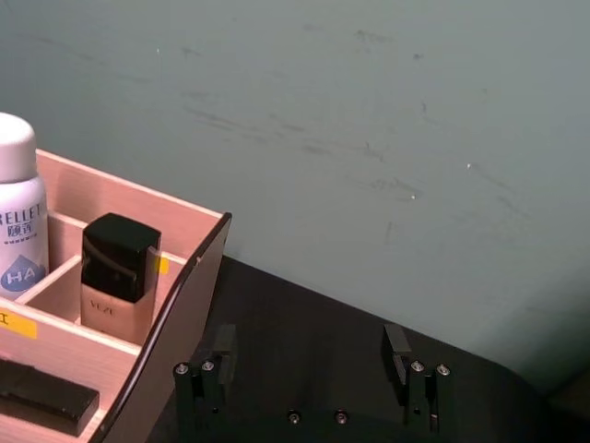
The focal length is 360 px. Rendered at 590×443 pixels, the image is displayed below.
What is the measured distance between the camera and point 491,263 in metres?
0.41

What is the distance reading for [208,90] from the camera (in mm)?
396

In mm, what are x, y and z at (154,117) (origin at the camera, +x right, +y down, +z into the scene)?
(-162, -122, 425)

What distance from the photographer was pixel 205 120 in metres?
0.41

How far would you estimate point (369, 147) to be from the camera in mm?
382

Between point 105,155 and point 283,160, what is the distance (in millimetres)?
236

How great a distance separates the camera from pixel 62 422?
197 mm

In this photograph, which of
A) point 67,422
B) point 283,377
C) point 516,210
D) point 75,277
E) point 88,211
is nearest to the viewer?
point 67,422

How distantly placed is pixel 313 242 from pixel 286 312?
9.3 centimetres

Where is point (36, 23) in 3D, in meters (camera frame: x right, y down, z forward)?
(-0.291, -0.225, 0.409)

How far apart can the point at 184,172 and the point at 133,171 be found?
0.07 metres

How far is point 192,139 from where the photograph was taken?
0.43 metres

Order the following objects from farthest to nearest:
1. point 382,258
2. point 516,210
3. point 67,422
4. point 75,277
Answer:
point 382,258 → point 516,210 → point 75,277 → point 67,422

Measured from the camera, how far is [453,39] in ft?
1.05

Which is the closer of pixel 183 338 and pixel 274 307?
pixel 183 338

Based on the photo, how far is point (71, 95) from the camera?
1.435 feet

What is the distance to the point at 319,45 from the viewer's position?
13.77 inches

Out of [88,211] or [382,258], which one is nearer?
[88,211]

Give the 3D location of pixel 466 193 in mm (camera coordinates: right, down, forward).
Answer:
(183, -30, 379)

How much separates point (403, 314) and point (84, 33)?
0.50 metres

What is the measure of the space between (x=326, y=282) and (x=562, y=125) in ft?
0.98

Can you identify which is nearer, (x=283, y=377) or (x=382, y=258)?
(x=283, y=377)

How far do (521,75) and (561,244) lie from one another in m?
0.18
